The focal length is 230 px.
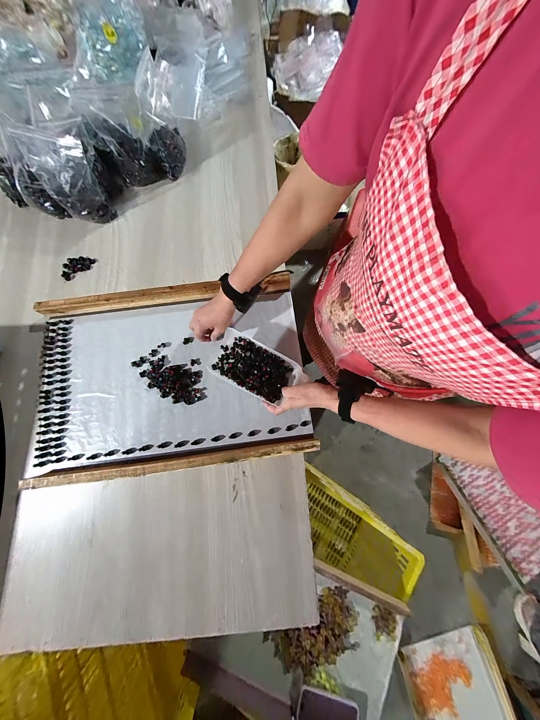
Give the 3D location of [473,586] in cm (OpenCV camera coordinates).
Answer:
(91.7, 102.1, 102.3)

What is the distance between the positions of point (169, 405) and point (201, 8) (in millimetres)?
1187

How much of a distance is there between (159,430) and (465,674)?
1522mm

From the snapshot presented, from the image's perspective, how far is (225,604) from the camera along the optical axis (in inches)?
17.14

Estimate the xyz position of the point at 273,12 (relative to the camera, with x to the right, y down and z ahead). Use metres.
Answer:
(0.019, -1.857, 1.216)

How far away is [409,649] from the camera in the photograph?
921 mm

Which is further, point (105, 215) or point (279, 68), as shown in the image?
point (279, 68)

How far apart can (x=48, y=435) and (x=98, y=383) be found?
0.141 meters

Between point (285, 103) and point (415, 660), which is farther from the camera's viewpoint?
point (285, 103)

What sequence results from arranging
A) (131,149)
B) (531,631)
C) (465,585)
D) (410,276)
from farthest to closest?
(465,585), (531,631), (131,149), (410,276)

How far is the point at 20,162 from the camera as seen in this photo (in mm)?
493

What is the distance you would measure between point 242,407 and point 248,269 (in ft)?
0.965

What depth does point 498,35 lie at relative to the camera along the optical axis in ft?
0.377

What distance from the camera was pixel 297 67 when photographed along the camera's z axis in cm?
132.6

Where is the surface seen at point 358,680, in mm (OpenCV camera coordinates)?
(255, 926, 657)

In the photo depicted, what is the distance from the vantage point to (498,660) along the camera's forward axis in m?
0.937

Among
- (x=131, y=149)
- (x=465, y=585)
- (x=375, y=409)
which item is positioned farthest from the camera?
(x=465, y=585)

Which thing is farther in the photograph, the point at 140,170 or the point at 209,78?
the point at 209,78

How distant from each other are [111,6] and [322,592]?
169.1 centimetres

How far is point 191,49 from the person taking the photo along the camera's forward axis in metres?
0.654

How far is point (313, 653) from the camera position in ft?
2.101

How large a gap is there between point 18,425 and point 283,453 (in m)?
0.569

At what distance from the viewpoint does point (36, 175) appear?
51.1 cm
